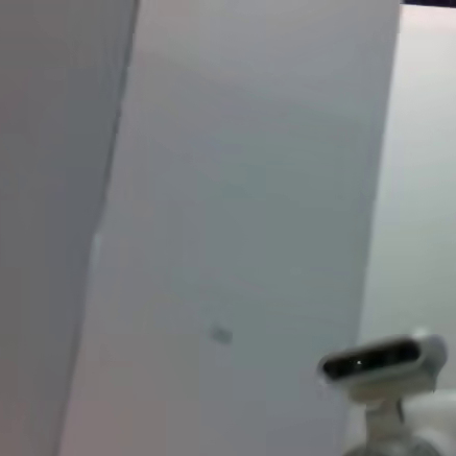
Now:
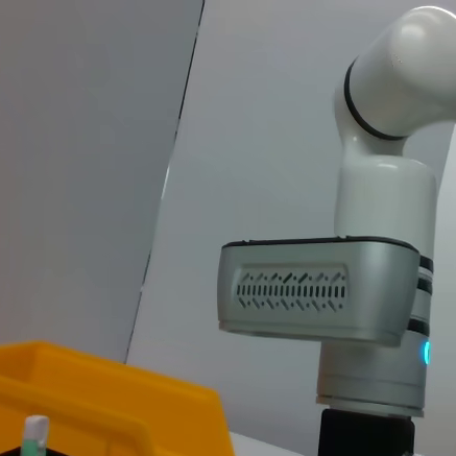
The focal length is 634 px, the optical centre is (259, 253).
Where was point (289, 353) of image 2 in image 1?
[226, 445]
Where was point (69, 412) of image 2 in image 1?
out of view
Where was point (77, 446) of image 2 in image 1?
out of view
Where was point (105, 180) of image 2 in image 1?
[23, 278]
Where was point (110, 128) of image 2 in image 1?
[27, 225]
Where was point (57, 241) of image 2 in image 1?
out of view
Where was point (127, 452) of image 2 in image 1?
out of view
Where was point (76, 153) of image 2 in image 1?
out of view
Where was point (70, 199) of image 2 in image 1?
out of view
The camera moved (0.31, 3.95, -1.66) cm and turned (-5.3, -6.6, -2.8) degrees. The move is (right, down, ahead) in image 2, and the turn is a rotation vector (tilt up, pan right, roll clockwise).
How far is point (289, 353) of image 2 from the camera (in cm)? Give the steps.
Match in image 1: (226, 445)
Lens distortion: small
With the camera's turn undone = (226, 445) rotated by (5.3, 6.6, 2.8) degrees = (291, 382)
Disparity in y = 382 - 353 = 29 px
Pixels from centre = 382 - 253 = 129 px
Depth = (focal length * move down - pixels from centre * move ahead) / disparity = (634 * 3.95 - 129 * (-1.66)) / 29 = (2504.3 - (-214.14)) / 29 = 2718.44 / 29 = 93.7 cm
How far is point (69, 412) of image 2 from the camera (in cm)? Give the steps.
Match in image 1: out of view, so can't triangulate
Depth by eye: about 43.2 cm
